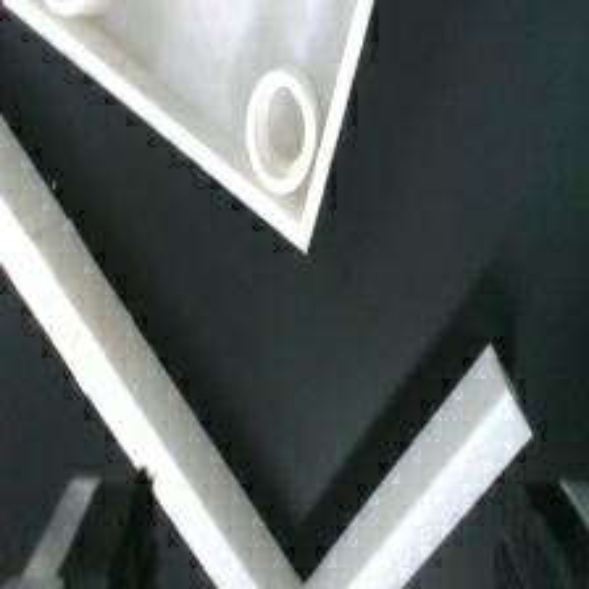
From the camera, how far is pixel (x=32, y=248)? Report lengths in m.
=> Around 0.23 m
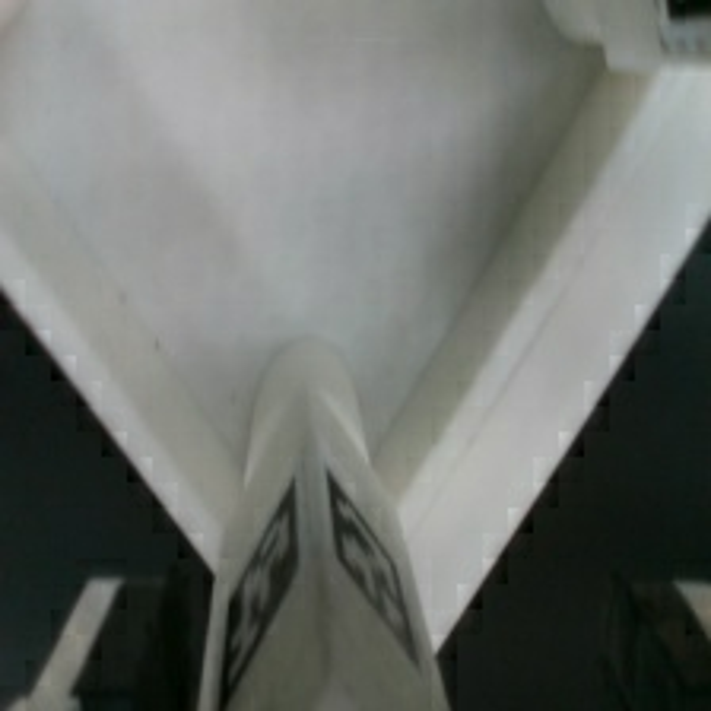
From the camera, how far is pixel (x=61, y=258)? Report lengths in m.
=> Around 0.13 m
